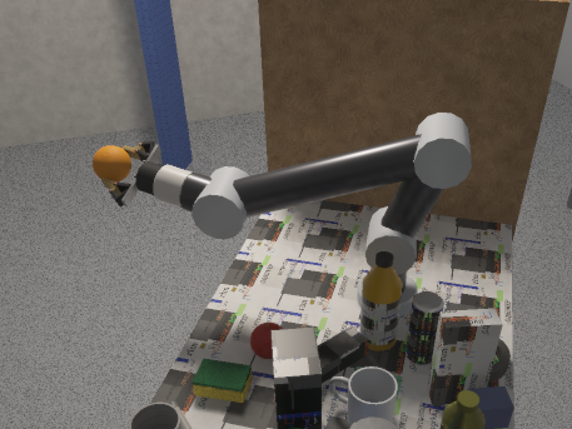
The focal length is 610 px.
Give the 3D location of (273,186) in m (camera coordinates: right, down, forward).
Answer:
(-0.020, -0.044, 1.038)

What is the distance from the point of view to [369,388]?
97.3 cm

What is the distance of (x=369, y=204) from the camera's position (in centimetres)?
149.6

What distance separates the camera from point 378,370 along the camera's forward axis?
94.6cm

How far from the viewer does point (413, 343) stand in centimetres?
102.9

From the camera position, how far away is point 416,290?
1171 millimetres

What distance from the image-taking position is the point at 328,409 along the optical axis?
38.48 inches

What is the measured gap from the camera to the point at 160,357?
2285 millimetres

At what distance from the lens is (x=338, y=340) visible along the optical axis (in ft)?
3.465
